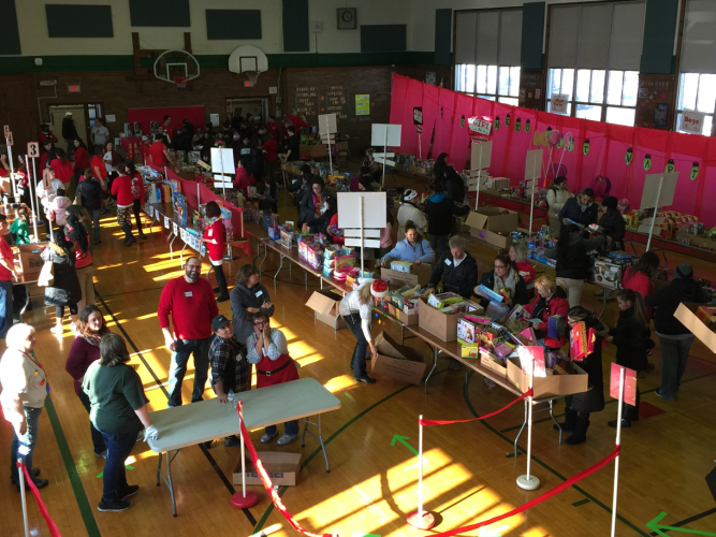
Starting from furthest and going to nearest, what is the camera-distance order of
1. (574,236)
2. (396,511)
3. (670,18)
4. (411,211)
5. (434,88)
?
(434,88)
(670,18)
(411,211)
(574,236)
(396,511)

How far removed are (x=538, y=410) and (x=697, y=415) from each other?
64.1 inches

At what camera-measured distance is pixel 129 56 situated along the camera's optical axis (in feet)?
69.7

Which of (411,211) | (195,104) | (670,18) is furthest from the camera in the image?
(195,104)

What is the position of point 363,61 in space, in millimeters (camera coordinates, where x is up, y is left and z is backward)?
(7334, -191, -24375)

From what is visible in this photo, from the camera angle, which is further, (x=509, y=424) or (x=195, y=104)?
(x=195, y=104)

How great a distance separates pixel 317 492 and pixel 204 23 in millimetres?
19283

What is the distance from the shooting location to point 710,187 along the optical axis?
11711 millimetres

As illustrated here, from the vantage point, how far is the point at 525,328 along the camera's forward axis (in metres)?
6.88

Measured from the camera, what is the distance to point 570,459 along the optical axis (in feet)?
21.1

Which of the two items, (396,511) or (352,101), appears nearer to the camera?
(396,511)

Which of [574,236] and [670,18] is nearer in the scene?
[574,236]

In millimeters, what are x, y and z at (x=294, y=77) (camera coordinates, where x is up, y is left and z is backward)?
(6559, 2180, -23641)

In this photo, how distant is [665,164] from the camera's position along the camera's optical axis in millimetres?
12414

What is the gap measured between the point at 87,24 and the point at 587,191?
1656 centimetres

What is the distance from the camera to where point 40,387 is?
564 cm

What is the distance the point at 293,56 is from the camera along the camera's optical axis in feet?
76.8

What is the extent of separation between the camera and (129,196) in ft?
42.4

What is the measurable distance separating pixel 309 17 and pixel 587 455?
19977 mm

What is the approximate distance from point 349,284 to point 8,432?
4.13 meters

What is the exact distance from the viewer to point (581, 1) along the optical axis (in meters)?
17.3

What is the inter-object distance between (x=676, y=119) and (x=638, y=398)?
1034 cm

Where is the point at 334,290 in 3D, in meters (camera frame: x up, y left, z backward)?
(-0.32, 0.34, -9.98)
